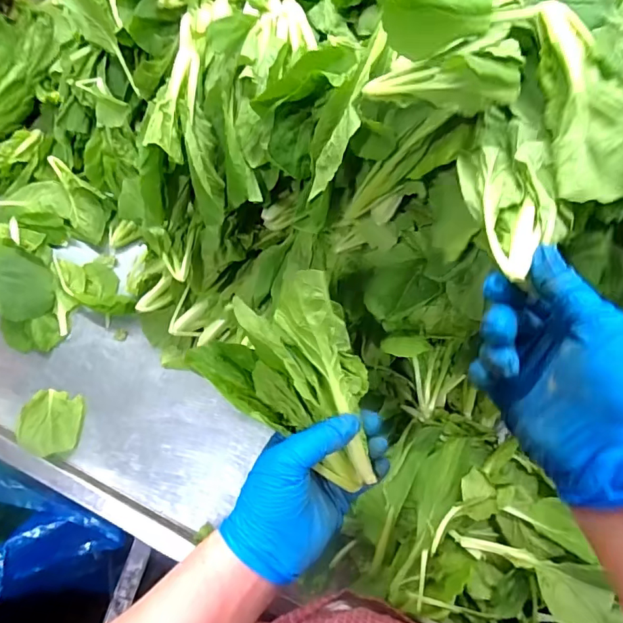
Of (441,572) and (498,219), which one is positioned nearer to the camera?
(498,219)

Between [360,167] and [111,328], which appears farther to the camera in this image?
[111,328]

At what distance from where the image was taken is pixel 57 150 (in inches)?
25.10

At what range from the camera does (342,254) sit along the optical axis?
492 mm

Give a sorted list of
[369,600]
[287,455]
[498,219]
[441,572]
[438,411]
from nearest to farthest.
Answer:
[498,219] → [287,455] → [369,600] → [441,572] → [438,411]

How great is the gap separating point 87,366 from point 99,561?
0.281m

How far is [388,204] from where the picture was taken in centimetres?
42.4

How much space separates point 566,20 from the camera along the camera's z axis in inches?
12.95

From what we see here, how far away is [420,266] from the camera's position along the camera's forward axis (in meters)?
0.479

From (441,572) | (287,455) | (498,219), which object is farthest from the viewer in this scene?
(441,572)

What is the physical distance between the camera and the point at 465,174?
0.341 meters

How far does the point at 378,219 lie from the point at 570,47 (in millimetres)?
185

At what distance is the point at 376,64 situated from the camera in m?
0.375

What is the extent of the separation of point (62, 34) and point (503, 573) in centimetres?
81.2

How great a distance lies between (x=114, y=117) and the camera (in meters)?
0.587

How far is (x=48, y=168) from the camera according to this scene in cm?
64.3

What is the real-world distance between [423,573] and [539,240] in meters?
0.315

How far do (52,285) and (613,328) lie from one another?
0.577 metres

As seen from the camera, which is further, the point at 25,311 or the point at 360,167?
the point at 25,311

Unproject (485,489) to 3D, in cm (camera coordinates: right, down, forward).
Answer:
(16.4, 16.8, 45.4)

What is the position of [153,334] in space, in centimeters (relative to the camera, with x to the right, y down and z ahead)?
(-19.2, 2.8, 58.8)

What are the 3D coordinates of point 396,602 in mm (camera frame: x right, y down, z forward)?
(78, 268, 444)

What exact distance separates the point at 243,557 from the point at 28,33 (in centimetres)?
68.8
